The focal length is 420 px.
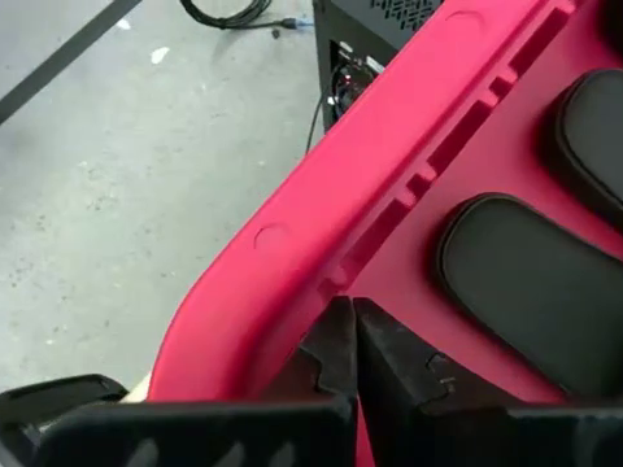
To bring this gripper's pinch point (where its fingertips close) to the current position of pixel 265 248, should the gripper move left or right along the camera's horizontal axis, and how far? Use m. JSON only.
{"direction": "left", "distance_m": 0.022}

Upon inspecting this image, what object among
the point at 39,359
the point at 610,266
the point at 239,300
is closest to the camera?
the point at 239,300

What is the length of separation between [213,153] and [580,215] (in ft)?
3.53

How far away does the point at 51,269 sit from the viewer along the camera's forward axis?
1181 millimetres

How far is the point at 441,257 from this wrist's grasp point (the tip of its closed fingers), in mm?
161

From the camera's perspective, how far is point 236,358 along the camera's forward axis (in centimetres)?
10.2

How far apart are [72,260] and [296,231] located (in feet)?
4.17

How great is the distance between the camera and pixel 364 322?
0.09 meters

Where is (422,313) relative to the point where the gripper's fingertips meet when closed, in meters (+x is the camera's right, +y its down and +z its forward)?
(0.059, 0.030, 0.154)

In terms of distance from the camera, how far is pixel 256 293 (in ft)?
0.34

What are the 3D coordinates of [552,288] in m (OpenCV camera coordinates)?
(0.143, 0.033, 0.247)

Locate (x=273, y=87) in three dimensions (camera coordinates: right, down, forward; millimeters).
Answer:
(-113, -430, 1244)

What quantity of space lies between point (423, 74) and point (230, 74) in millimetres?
1262

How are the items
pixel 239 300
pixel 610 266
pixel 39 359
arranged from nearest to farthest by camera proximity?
pixel 239 300, pixel 610 266, pixel 39 359

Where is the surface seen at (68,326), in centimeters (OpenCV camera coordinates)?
(-66.7, 25.4, 114.5)

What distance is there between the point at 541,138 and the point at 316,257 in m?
0.24

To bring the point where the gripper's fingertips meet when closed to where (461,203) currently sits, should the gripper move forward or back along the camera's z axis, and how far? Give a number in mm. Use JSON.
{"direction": "forward", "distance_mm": 159}

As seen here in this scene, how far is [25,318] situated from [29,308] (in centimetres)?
3.0

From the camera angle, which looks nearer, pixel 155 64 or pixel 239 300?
pixel 239 300

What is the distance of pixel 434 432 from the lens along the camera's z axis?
5.4cm

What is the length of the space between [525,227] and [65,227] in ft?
4.15

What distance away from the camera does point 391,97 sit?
11.3 centimetres

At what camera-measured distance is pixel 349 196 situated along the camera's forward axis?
108 millimetres

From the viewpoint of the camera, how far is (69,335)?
114.0 centimetres

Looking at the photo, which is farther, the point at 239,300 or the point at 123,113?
the point at 123,113

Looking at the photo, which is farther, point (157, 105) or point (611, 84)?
point (157, 105)

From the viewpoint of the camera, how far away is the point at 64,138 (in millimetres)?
1263
